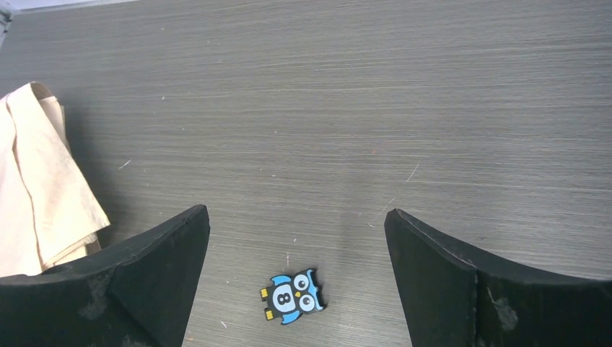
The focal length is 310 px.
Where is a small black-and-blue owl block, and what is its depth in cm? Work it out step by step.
Position in the image: (291, 296)
Edge pixels: (267, 303), (320, 290)
Apparent span = √((320 - 267)² + (303 - 290)²) = 55 px
Real span ≈ 6.4 cm
Distance = focal length · real span / apparent span = 310 · 6.4 / 55 = 36.1 cm
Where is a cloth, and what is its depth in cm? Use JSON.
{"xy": [52, 213], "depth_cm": 40.7}
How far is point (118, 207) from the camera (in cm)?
47.3
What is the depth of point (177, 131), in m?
0.482
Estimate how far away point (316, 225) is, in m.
0.388
